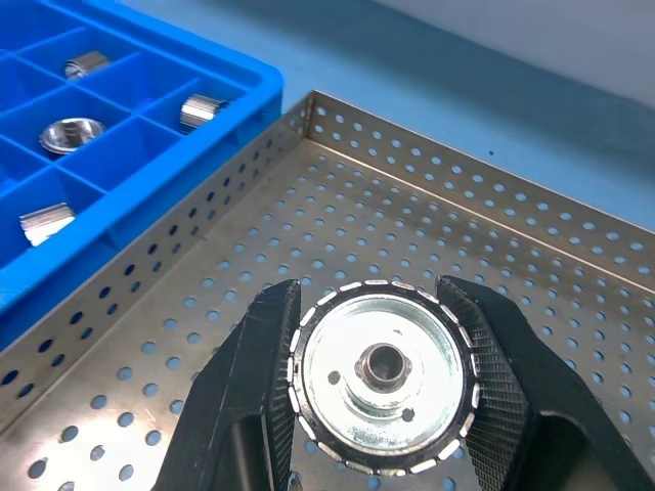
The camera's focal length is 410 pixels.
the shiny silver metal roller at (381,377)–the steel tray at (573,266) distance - 27 cm
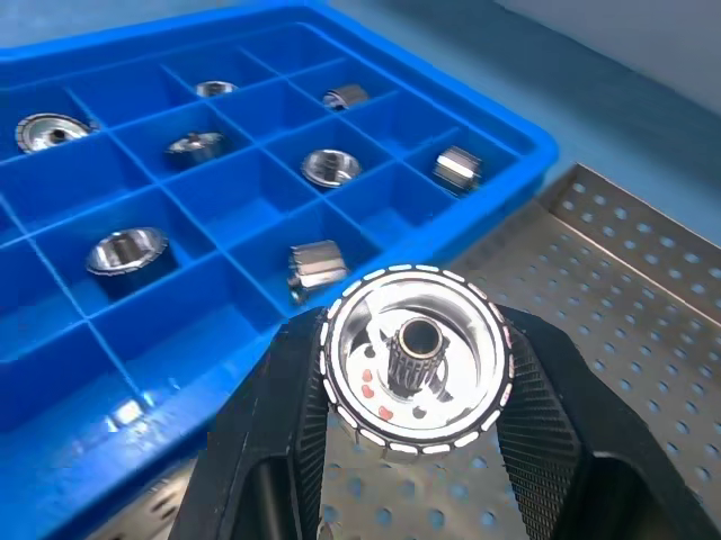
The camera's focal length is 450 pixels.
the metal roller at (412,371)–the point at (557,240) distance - 26 cm
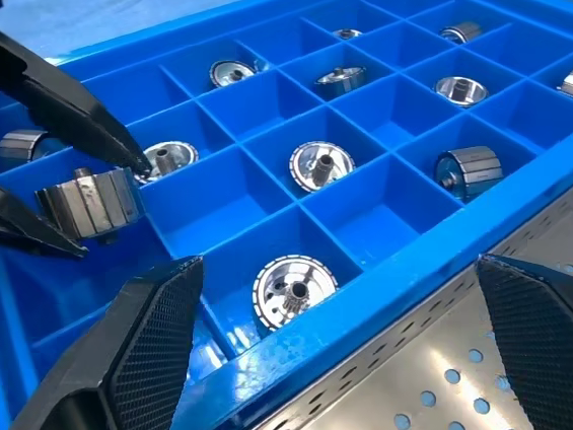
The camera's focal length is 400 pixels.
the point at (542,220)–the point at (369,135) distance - 9 cm
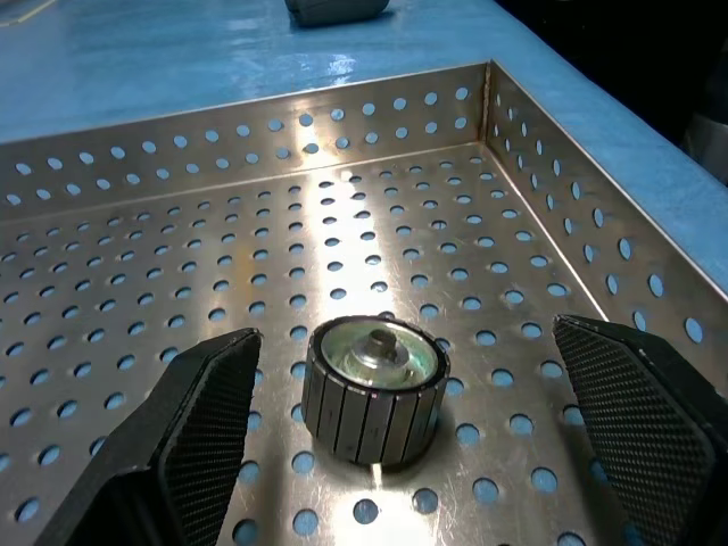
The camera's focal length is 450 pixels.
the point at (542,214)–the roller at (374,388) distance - 12 cm
